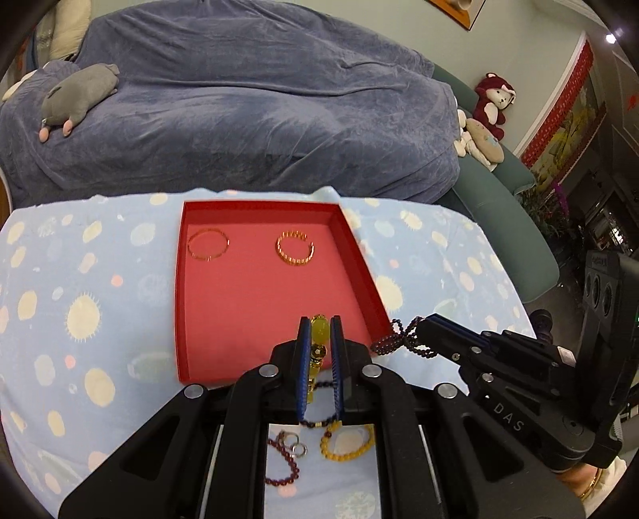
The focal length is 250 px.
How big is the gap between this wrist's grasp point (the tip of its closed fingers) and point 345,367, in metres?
0.053

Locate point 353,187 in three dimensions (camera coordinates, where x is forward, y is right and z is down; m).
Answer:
(0.995, 0.141, -0.300)

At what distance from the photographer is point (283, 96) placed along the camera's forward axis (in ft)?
2.901

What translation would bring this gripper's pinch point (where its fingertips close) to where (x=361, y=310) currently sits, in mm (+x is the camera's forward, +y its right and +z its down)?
(207, 59, 37)

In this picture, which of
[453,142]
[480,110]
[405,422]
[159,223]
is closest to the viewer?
[405,422]

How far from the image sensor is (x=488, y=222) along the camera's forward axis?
949 millimetres

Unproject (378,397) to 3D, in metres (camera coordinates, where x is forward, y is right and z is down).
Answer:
(0.065, 0.018, 0.042)

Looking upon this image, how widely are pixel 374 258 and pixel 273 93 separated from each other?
908 mm

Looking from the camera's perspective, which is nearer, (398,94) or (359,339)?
(359,339)

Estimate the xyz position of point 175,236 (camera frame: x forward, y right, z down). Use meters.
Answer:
(0.314, -0.211, -0.033)

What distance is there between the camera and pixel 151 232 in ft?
0.994

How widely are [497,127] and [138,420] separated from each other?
8.587 ft

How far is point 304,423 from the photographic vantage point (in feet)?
0.736

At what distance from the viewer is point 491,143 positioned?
1.360 meters

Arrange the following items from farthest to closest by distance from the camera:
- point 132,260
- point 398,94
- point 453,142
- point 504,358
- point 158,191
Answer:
point 453,142 → point 398,94 → point 158,191 → point 132,260 → point 504,358

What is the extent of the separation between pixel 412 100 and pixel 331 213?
3.697ft

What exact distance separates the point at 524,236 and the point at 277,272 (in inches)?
49.42

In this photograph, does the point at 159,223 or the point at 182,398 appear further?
the point at 159,223

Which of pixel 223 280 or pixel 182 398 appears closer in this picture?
pixel 182 398

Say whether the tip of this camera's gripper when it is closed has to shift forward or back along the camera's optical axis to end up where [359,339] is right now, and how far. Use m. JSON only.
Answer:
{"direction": "forward", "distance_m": 0.181}

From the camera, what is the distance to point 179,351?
19.7 centimetres

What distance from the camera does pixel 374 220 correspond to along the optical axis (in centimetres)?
48.0

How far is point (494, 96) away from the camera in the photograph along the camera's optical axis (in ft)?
4.381

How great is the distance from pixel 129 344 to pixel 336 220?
1.148ft

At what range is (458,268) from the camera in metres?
0.483

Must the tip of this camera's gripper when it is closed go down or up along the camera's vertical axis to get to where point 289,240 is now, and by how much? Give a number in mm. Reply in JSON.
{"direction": "up", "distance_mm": 64}

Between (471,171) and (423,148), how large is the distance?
0.401m
